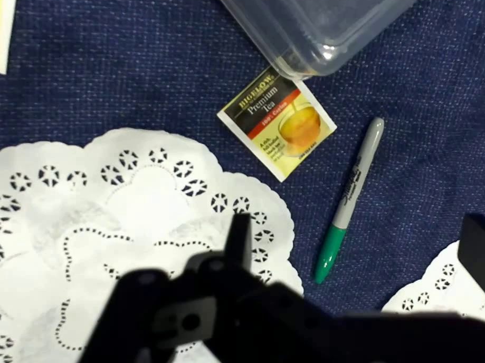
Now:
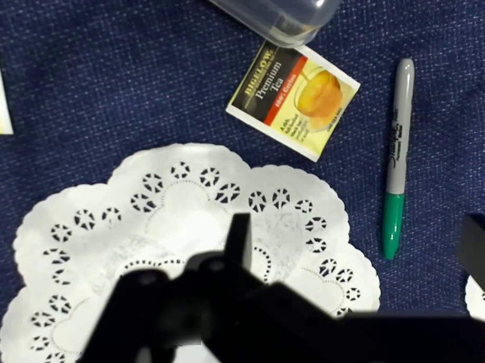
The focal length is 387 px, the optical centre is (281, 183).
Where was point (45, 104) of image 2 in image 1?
[47, 56]
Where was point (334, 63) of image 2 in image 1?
[321, 103]
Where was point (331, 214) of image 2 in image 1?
[280, 231]
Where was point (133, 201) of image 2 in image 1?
[103, 171]
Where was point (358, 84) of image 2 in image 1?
[335, 126]
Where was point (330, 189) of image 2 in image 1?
[286, 209]
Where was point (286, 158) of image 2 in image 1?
[256, 171]
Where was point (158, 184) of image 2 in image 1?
[133, 162]
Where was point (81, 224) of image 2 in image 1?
[44, 179]
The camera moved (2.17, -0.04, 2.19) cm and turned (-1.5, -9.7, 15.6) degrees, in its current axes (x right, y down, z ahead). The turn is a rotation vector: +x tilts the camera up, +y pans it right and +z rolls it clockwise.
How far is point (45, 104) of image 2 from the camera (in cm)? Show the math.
In image 1: (47, 56)
Lens distortion: small
With the camera's turn undone = (47, 56) rotated by (1.5, 9.7, -15.6) degrees = (103, 110)
Parallax in x = 103 - 45 = 58 px
Pixels from centre = 103 - 281 = -178 px
Depth = (focal length · move right - pixels from centre · move ahead) / parallax = (387 · 2.17 - (-178) · 2.19) / 58 = (839.79 - (-389.82)) / 58 = 1229.61 / 58 = 21.2 cm
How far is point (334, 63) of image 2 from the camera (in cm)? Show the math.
In image 1: (321, 103)
Lens distortion: small
With the camera's turn undone = (321, 103) rotated by (1.5, 9.7, -15.6) degrees = (363, 73)
Parallax in x = 363 - 334 = 29 px
Pixels from centre = 363 - 281 = 82 px
Depth = (focal length · move right - pixels from centre · move ahead) / parallax = (387 · 2.17 - 82 · 2.19) / 29 = (839.79 - 179.58) / 29 = 660.21 / 29 = 22.8 cm
